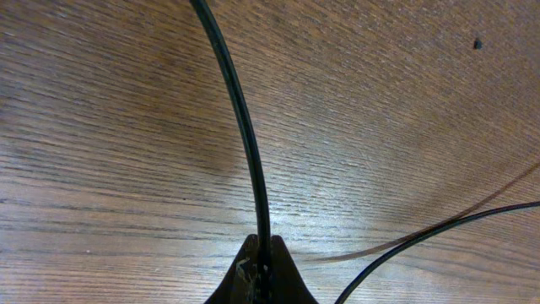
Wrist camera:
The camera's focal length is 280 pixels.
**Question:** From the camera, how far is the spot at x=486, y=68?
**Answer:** 0.123 m.

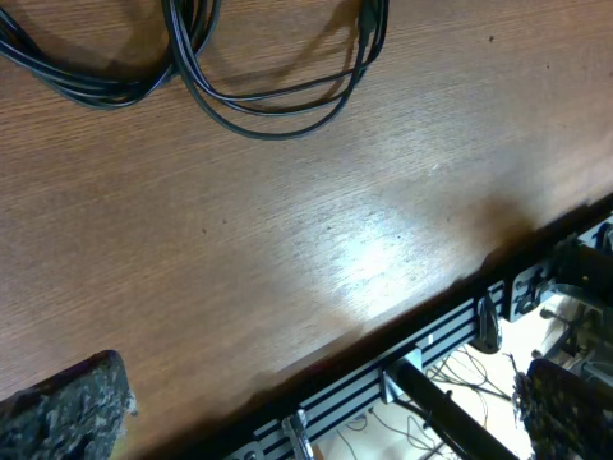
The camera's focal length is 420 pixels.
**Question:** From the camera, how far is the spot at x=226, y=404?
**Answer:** 0.330 m.

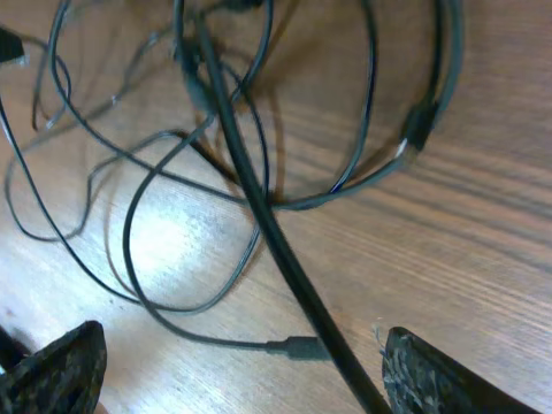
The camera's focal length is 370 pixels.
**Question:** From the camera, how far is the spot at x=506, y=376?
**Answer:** 0.167 m.

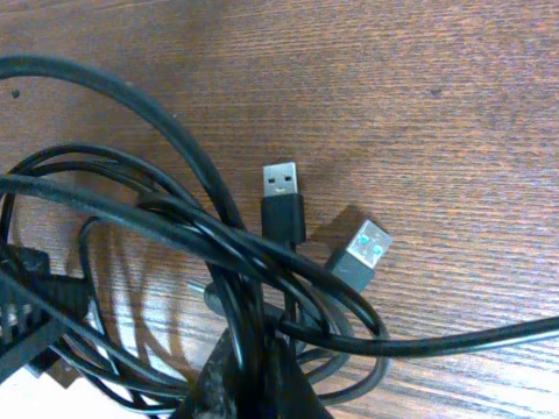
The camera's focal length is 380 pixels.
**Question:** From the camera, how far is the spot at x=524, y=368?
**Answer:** 0.121 m.

